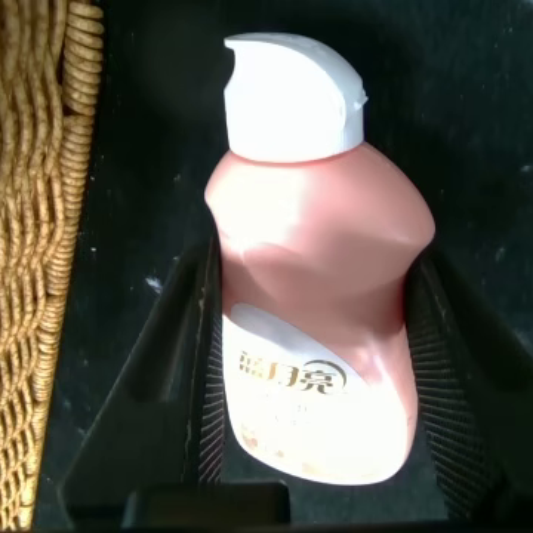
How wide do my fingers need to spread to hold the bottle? 41 mm.
